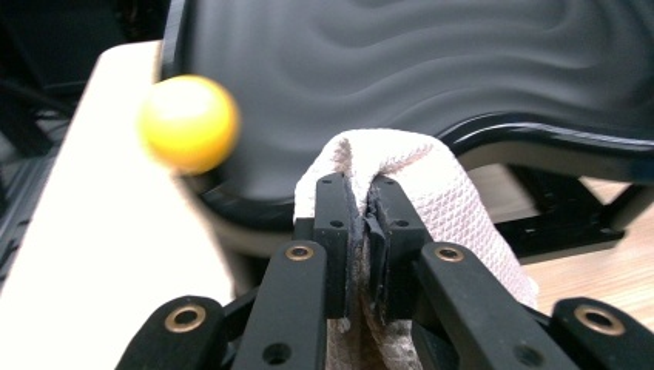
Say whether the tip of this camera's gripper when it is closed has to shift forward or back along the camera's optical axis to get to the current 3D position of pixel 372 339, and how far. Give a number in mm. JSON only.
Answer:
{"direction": "back", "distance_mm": 24}

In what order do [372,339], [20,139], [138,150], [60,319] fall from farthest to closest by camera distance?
[20,139], [138,150], [60,319], [372,339]

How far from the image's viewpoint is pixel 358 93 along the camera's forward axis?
17.1 cm

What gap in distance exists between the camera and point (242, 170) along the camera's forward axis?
149 millimetres

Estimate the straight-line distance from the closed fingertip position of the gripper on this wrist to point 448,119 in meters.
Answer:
0.070

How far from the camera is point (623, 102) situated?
0.525ft

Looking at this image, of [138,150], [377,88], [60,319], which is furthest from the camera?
[138,150]

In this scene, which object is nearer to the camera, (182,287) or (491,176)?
(182,287)

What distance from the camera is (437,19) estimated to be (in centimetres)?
18.7

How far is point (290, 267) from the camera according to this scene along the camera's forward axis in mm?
65

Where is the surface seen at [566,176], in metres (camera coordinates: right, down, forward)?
(0.192, -0.007, 0.265)

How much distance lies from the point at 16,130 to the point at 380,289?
149.6cm

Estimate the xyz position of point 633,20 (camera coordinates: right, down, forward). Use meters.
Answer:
(0.165, -0.089, 0.179)

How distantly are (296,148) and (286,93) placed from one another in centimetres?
3.5

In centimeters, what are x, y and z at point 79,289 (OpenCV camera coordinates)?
(-16.1, 6.8, 21.7)

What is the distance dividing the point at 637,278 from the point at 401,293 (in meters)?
0.235

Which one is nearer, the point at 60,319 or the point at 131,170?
the point at 60,319

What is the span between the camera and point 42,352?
0.191 metres

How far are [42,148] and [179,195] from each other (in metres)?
1.311

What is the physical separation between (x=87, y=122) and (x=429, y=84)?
339 millimetres

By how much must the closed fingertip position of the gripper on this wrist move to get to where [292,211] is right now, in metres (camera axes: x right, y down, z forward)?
(-0.022, 0.002, 0.006)

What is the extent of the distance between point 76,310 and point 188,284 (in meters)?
0.069

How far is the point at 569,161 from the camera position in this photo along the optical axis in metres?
0.146

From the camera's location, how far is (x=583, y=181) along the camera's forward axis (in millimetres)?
262

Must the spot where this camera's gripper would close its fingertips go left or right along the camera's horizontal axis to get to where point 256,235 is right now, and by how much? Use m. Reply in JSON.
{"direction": "left", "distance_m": 0.036}

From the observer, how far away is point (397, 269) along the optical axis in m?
0.077

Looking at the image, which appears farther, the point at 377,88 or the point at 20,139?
the point at 20,139
